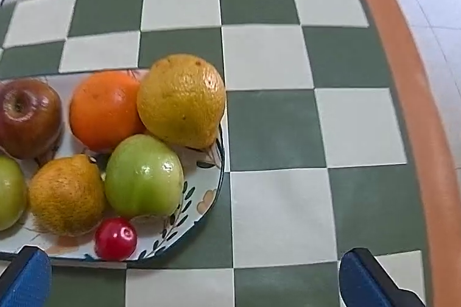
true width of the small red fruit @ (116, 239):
2.8 cm
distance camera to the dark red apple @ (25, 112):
26.0 cm
